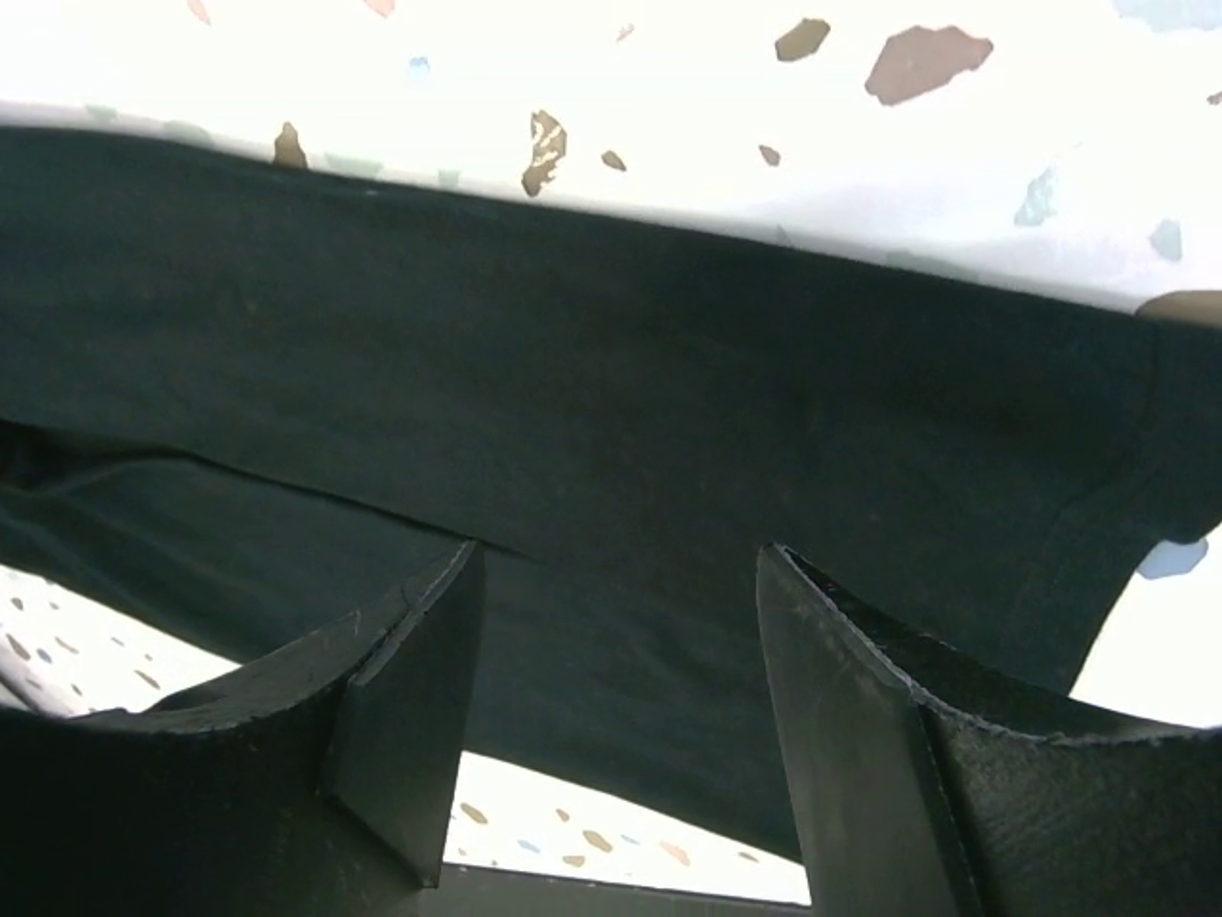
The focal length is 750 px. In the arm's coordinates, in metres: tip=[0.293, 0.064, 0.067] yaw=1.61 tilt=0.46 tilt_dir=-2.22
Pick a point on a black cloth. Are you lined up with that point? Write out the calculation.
Black cloth: at (281, 383)
Going straight down, the gripper lands at: (702, 422)
Error right in the picture ≈ -0.140 m
Error up in the picture ≈ -0.013 m, after correcting for the viewing angle (in raw pixels, the point is above the landing spot)
Picture right, in the arm's axes = (cos(yaw), sin(yaw)) = (cos(1.61), sin(1.61)) = (-0.039, 0.999)
Picture up, in the arm's axes = (-sin(yaw), cos(yaw)) = (-0.999, -0.039)
Move = error right × picture right + error up × picture up = -0.140 × (-0.039, 0.999) + (-0.013) × (-0.999, -0.039) = (0.018, -0.139) m
Target = tip + move = (0.293, 0.064) + (0.018, -0.139) = (0.311, -0.075) m
Length of the move = √(0.018² + (-0.139)²) = 0.140 m
Lined up (within 0.02 m)? 0.140 ≥ 0.02, so no
